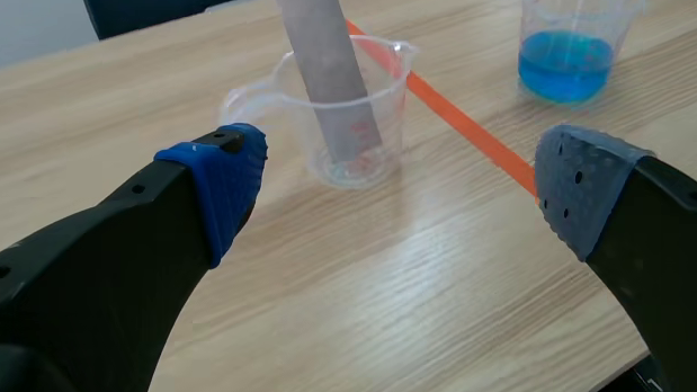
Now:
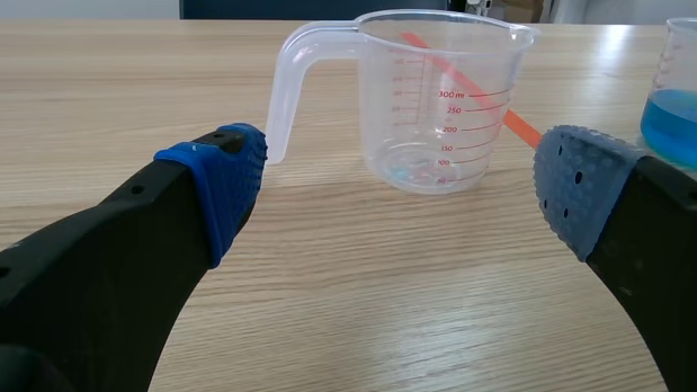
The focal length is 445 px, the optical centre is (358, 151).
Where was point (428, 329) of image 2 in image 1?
[379, 297]
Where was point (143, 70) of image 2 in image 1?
[94, 119]
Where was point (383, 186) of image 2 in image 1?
[328, 188]
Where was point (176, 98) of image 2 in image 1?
[136, 144]
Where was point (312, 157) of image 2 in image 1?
[268, 175]
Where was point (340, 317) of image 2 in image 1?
[321, 306]
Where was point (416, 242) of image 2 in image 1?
[361, 232]
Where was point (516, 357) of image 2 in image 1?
[436, 300]
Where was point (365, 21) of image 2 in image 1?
[280, 70]
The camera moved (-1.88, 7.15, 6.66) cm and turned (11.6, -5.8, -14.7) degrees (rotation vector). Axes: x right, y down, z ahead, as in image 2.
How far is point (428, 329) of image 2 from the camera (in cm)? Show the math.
In image 1: (379, 297)
Lens distortion: small
Without the rotation = (379, 297) rotated by (-11.6, 5.8, 14.7) degrees = (374, 413)
Shift in y = 413 - 329 = 84 px
Pixels from centre = 413 - 151 = 262 px
Depth = (focal length * move down - pixels from centre * move ahead) / shift = (445 * 7.15 - 262 * 6.66) / 84 = (3181.75 - 1744.92) / 84 = 1436.83 / 84 = 17.1 cm
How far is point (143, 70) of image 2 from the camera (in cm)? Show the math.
In image 1: (94, 119)
Lens distortion: small
Without the rotation = (94, 119) rotated by (-11.6, 5.8, 14.7) degrees = (158, 151)
Shift in y = 151 - 70 = 81 px
Pixels from centre = 151 - 151 = 0 px
Depth = (focal length * move down - pixels from centre * move ahead) / shift = (445 * 7.15 - 0 * 6.66) / 81 = (3181.75 - 0) / 81 = 3181.75 / 81 = 39.3 cm
